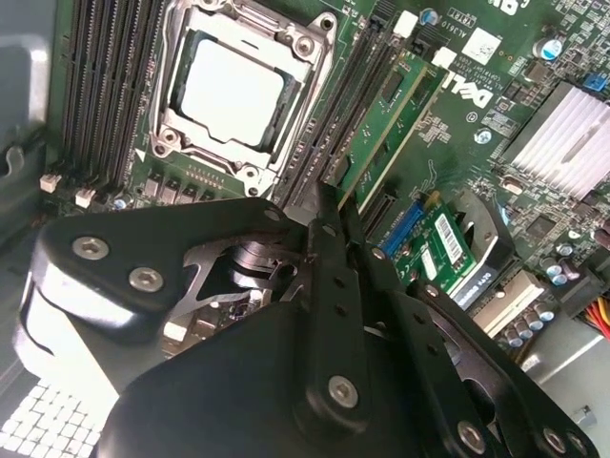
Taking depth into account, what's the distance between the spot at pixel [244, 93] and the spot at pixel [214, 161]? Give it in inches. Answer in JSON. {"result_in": 1.6}
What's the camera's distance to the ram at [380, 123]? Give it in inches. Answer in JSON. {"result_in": 6.1}
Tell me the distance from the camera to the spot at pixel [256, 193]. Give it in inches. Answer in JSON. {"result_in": 8.6}
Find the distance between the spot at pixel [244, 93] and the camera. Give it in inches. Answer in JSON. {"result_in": 7.2}
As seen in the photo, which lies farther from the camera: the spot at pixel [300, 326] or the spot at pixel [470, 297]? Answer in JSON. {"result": "spot at pixel [470, 297]"}
